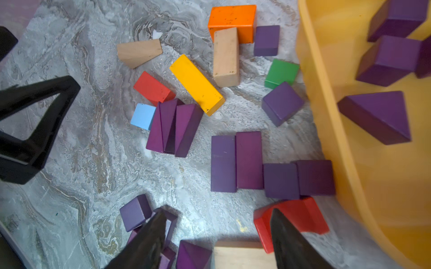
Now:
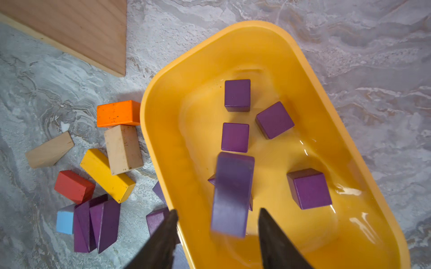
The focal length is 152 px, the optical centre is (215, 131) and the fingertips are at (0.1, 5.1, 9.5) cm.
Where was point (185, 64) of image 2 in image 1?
out of view
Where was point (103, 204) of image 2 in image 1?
[193, 105]
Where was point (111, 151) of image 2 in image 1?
[219, 51]
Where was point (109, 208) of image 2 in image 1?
[195, 114]
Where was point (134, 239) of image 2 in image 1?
[207, 161]
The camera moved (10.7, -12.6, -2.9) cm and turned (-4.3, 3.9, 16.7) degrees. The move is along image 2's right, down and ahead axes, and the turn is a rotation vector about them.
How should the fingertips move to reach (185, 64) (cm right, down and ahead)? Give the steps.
In image 1: out of view, so can't triangulate
Depth ≈ 15.8 cm
Right of the camera ≈ -3.2 cm
Down from the camera ≈ -6.5 cm
From the fingertips = (right, down, depth) − fingertips = (-3.2, -6.5, 15.8) − (0.1, 5.1, 9.5) = (-3.3, -11.6, 6.3) cm
Would closing now pinch that exact spot? no
